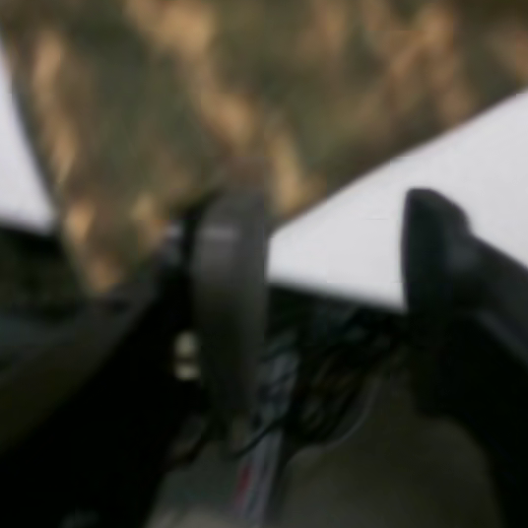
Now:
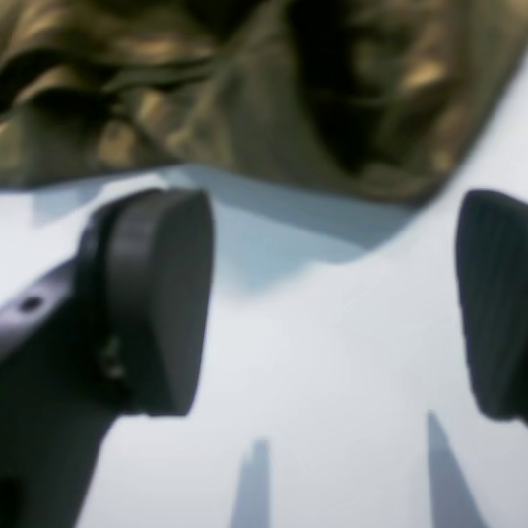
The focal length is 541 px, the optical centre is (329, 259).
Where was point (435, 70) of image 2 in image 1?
out of view
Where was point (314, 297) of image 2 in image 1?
out of view
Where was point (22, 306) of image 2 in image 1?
on the gripper
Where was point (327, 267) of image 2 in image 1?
out of view
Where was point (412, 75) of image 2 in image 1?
out of view
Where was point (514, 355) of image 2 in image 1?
on the gripper
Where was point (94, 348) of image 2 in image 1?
on the gripper
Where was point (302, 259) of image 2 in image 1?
out of view
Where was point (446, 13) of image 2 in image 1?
out of view
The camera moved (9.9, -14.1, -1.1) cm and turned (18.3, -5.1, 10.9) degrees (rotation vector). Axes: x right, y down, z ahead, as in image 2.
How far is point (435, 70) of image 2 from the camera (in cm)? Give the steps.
Match in image 1: out of view, so can't triangulate
Depth ≈ 20.4 cm
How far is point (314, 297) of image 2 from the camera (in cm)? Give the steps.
Match in image 1: out of view, so can't triangulate
Depth ≈ 20.6 cm
